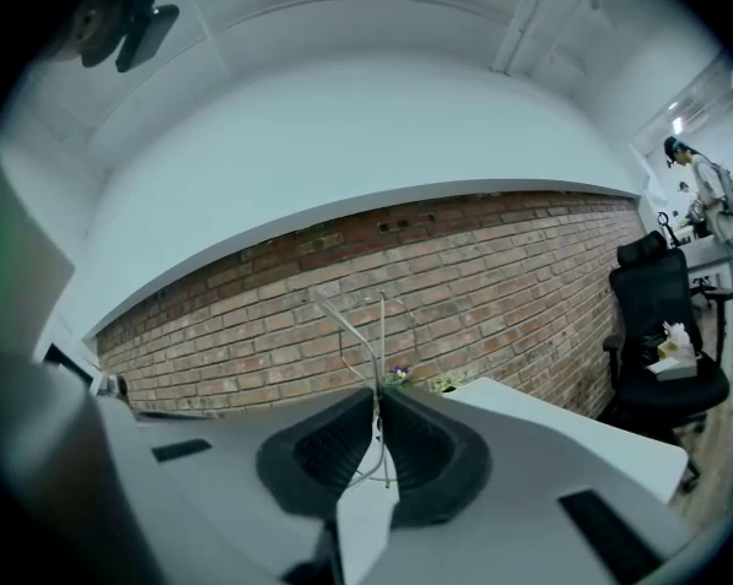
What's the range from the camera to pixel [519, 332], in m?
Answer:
0.582 meters.
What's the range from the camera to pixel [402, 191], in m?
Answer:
0.558 meters.
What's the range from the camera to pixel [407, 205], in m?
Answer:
0.681 meters.
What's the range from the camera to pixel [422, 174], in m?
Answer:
0.545 meters.
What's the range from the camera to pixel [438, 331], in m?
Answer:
0.593 meters.
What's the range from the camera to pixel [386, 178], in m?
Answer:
0.543 meters.
